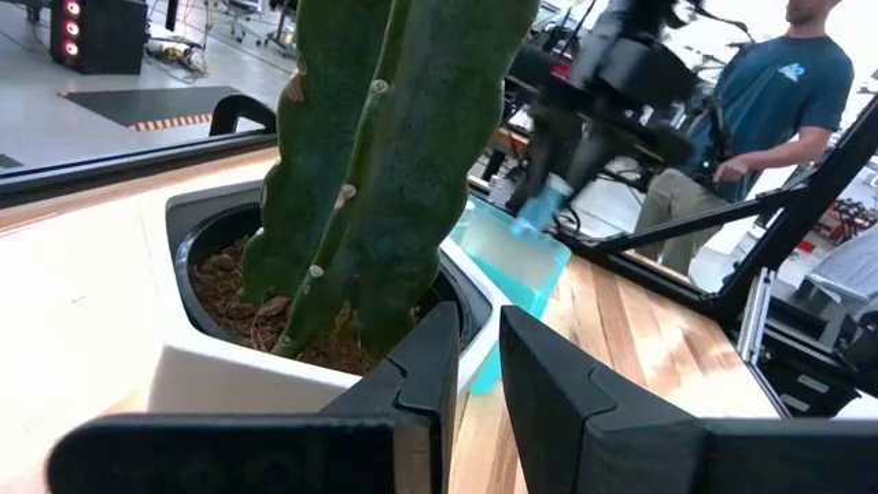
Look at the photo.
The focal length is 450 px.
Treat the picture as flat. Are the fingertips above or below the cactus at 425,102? below
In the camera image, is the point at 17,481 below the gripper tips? yes
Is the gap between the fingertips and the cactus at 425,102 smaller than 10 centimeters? yes
